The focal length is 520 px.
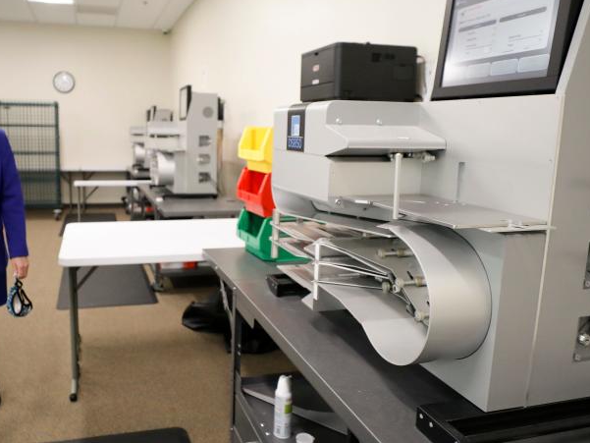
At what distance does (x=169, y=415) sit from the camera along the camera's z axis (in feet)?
8.06

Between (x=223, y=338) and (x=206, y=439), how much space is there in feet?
3.47

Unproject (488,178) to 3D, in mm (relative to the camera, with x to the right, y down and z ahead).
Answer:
(429, -97, 1183)

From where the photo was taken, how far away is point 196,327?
335 centimetres

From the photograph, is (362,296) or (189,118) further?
(189,118)

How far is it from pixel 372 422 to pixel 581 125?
716 mm

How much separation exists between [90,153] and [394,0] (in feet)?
23.2

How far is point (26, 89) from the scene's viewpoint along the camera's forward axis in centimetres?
785

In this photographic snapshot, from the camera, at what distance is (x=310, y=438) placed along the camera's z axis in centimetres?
161

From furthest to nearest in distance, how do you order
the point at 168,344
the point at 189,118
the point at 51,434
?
1. the point at 189,118
2. the point at 168,344
3. the point at 51,434

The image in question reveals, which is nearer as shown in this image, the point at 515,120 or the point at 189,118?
the point at 515,120

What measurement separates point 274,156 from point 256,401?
967 mm

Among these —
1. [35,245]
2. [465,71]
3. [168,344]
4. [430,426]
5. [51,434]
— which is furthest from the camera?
[35,245]

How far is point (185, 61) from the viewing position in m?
7.04

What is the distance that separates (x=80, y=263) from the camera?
223cm

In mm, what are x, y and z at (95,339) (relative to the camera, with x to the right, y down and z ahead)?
(-1259, 742, 3263)

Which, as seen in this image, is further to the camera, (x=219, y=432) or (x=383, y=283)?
(x=219, y=432)

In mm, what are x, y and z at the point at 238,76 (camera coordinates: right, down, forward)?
(-514, -1301, 4630)

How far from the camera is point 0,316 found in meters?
3.62

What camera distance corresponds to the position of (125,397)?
2598mm

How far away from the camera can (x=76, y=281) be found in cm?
251

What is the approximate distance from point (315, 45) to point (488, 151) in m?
2.13

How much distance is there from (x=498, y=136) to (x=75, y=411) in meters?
2.27
